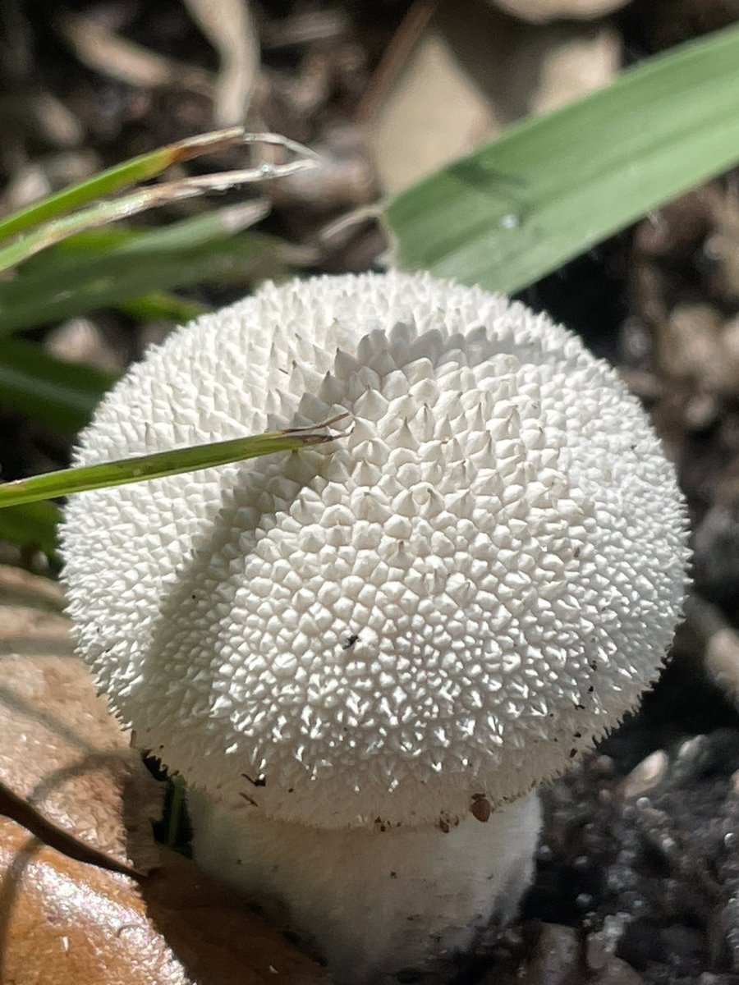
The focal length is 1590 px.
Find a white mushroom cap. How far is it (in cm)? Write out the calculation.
Position in the image: (378, 553)
Edges: (68, 588), (684, 519)
Size in pixels = √((684 − 68)² + (588 − 519)²) = 620 px
Real size ≈ 4.1 cm
Distance = focal length × real size / size in pixels = 1590 × 4.1 / 620 = 10.5 cm
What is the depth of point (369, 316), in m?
0.113
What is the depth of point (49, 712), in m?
0.123
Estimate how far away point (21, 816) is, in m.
0.115
